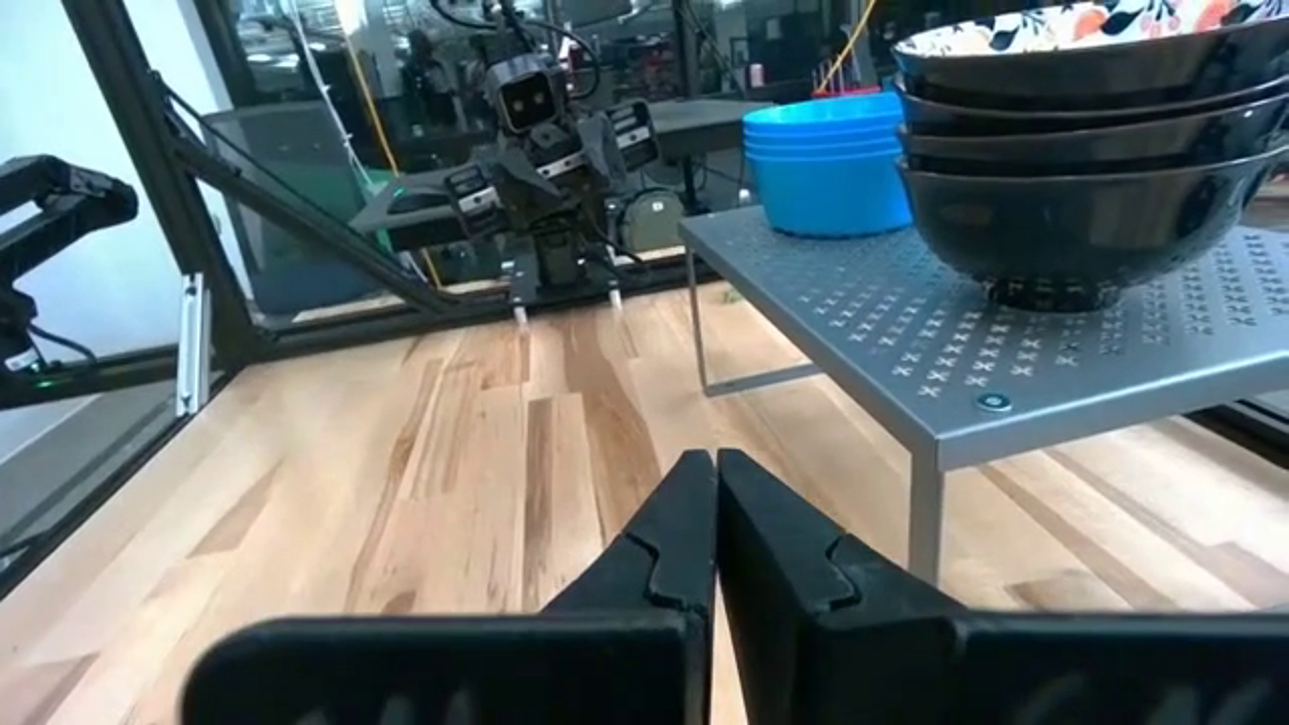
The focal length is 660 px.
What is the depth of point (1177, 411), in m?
0.192
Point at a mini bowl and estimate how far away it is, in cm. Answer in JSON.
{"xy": [1084, 57], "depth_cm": 17.5}
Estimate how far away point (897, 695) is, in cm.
4.3
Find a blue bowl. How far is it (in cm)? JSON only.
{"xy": [834, 198], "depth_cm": 35.6}
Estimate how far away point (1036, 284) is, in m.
0.235
